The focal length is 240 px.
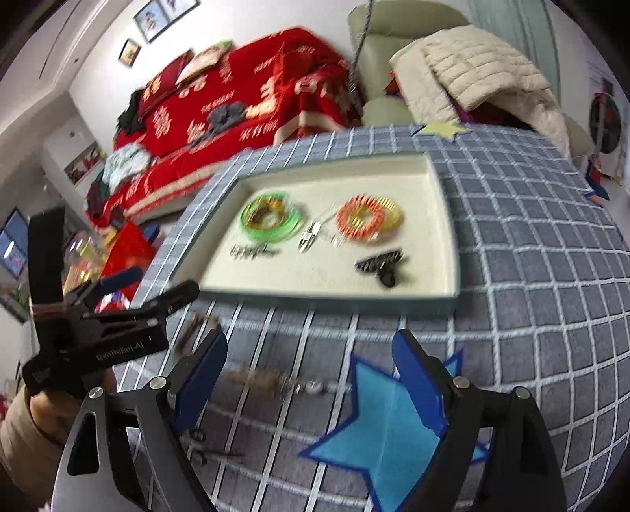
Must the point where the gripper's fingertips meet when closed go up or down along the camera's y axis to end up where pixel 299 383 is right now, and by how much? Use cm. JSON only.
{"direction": "down", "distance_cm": 5.2}

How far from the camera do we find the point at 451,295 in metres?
0.14

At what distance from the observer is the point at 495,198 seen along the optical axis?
216mm

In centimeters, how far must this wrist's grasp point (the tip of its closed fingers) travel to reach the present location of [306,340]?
6.9

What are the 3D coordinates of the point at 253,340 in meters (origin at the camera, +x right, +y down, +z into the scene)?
(-0.050, 0.065, 0.210)

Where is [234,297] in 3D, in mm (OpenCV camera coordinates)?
(-70, 27, 221)

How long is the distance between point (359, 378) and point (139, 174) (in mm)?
2275

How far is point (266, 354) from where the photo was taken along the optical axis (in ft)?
0.65

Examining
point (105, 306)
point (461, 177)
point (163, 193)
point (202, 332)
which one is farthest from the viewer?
point (163, 193)

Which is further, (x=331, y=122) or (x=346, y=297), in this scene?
(x=331, y=122)

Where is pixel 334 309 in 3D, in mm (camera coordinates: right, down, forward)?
(21, 32, 190)

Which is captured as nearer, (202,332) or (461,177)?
(202,332)

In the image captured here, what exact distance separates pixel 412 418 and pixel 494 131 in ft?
1.63

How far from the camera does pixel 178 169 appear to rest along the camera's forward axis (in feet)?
4.05

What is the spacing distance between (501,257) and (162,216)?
2074mm

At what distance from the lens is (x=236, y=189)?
36.2cm

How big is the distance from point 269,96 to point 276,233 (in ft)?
4.76

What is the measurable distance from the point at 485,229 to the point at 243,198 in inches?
13.49

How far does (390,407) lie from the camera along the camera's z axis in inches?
5.54

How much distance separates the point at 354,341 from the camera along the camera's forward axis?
181 millimetres

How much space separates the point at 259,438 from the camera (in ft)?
0.50

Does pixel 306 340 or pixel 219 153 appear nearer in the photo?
pixel 306 340

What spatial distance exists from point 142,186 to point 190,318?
1694 millimetres

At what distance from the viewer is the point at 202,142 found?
1226 mm

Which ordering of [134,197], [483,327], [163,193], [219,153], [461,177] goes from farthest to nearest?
[134,197], [163,193], [219,153], [461,177], [483,327]

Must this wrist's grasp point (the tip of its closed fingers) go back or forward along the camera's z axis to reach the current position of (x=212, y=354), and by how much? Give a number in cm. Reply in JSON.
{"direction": "back", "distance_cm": 3.4}

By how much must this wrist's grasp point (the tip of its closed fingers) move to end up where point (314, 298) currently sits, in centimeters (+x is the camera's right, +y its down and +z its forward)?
(0.3, -1.5, 5.1)
